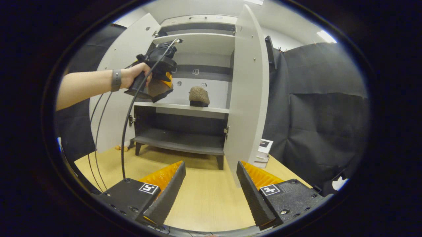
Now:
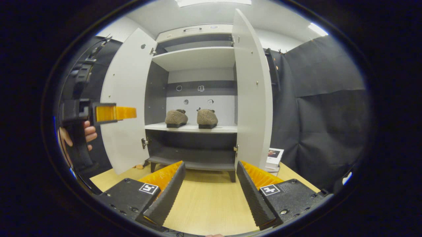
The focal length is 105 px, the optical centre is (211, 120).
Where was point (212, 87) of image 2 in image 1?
[207, 71]
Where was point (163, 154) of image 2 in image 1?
[150, 135]
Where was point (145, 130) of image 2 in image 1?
[135, 106]
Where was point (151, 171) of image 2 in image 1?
[136, 154]
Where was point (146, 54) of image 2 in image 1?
[149, 35]
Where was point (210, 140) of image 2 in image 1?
[199, 121]
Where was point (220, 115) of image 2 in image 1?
[212, 99]
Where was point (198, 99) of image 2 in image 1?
[192, 82]
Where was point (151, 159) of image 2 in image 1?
[137, 139]
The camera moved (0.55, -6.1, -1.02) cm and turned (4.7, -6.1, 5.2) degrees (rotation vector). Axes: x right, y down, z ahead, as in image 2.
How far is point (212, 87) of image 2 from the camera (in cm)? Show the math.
Same point in image 1: (207, 71)
Lens distortion: too large to triangulate
Depth: about 66.5 cm
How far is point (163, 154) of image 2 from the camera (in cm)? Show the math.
Same point in image 1: (150, 135)
Lens distortion: too large to triangulate
Depth: about 52.7 cm
